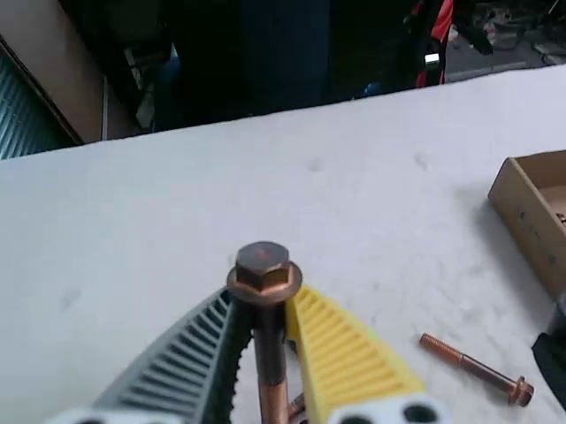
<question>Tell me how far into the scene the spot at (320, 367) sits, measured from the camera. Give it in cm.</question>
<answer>around 8.6cm</answer>
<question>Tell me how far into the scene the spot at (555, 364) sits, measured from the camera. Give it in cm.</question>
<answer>around 13.5cm</answer>
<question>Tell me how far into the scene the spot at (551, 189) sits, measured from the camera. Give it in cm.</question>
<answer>around 38.5cm</answer>
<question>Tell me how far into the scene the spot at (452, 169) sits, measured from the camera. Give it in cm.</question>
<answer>around 42.2cm</answer>
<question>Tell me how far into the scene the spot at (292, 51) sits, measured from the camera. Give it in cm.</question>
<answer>around 49.8cm</answer>
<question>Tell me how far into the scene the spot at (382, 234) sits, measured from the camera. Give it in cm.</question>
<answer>around 37.0cm</answer>
